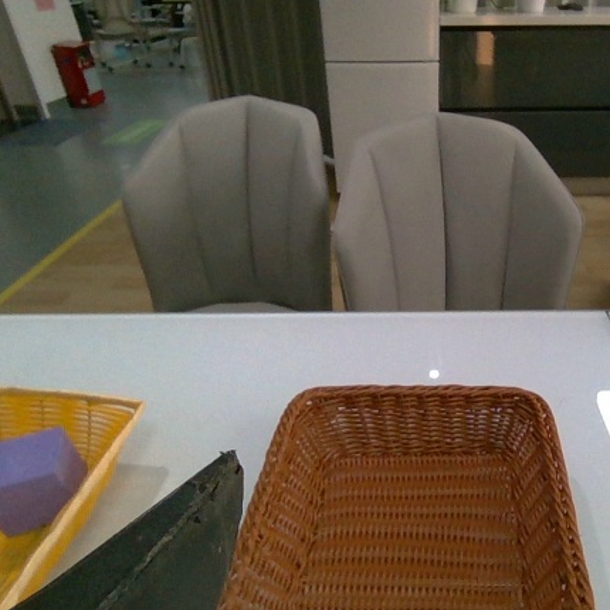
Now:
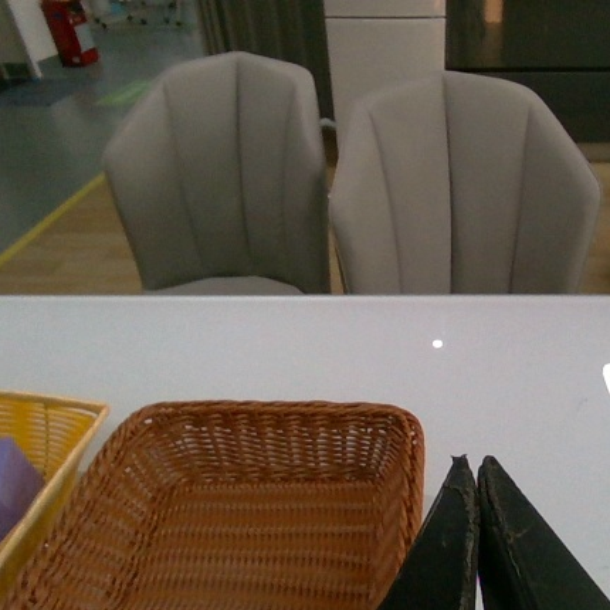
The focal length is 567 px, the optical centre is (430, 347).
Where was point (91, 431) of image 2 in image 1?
[130, 425]
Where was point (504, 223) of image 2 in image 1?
[494, 249]
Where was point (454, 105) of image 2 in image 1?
[447, 143]
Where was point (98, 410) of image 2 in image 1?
[135, 406]
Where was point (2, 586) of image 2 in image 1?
[60, 551]
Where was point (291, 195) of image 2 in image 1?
[296, 225]
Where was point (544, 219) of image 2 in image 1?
[530, 245]
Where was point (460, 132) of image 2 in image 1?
[452, 167]
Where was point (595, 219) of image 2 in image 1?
[577, 245]
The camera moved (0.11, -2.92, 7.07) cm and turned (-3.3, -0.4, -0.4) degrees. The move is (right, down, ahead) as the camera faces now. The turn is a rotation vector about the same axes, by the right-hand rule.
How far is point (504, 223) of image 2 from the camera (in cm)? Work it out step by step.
Same point in image 1: (494, 249)
Lens distortion: small
Corrected for the turn = (494, 249) rotated by (3.3, 0.4, 0.4) degrees = (500, 215)
Shift in y = 215 − 223 = -8 px, too small to triangulate
Estimated depth ≈ 101.3 cm
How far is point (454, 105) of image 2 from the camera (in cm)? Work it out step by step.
Same point in image 1: (447, 143)
Lens distortion: small
Corrected for the turn = (447, 143) rotated by (3.3, 0.4, 0.4) degrees = (453, 105)
Shift in x = 453 − 454 = -1 px, too small to triangulate
Estimated depth ≈ 94.8 cm
